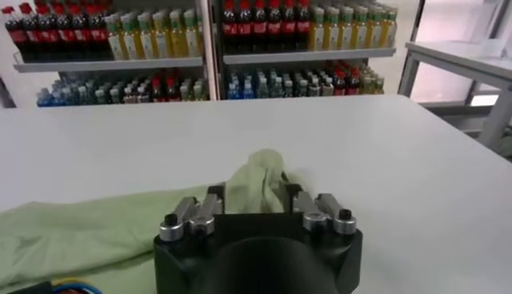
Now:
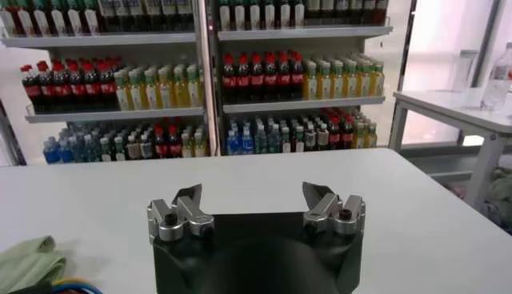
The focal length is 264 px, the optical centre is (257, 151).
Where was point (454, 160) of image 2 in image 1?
[462, 120]
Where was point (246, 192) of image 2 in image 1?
[247, 135]
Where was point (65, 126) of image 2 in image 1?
[58, 77]
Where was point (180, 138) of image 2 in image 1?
[179, 91]
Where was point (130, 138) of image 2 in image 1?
[126, 91]
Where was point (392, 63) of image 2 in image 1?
[406, 13]
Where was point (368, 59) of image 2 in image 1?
[381, 6]
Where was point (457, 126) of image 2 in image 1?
[471, 78]
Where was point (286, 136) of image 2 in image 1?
[289, 90]
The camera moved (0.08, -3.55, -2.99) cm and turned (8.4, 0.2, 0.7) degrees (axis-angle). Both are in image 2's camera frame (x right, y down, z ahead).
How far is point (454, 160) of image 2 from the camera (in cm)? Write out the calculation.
Same point in image 1: (462, 120)
Lens distortion: small
Corrected for the turn = (462, 120) rotated by (-8.4, -0.2, -0.7) degrees = (459, 156)
Disparity in x = 459 − 454 = 5 px, too small to triangulate
Depth ≈ 235.0 cm
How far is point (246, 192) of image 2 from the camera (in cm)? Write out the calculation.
Same point in image 1: (247, 135)
Lens distortion: small
Corrected for the turn = (247, 135) rotated by (-8.4, -0.2, -0.7) degrees = (246, 174)
Disparity in y = 174 − 192 = -18 px
Pixels from centre = 174 − 151 = 23 px
Depth = (focal length × move down − pixels from centre × move ahead) ÷ disparity = (264 × (-3.55) − 23 × (-2.99)) ÷ (-18) = (-937.2 − (-68.77)) ÷ (-18) = -868.43 ÷ (-18) = 48.2 cm
